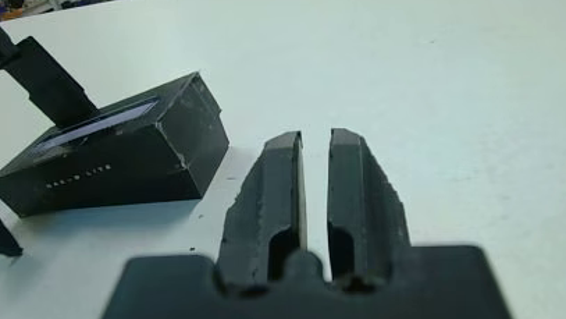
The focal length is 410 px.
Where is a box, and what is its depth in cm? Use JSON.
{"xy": [120, 173], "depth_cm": 21.3}
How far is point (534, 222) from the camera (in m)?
0.163
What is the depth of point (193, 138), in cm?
21.8
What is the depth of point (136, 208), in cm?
22.1
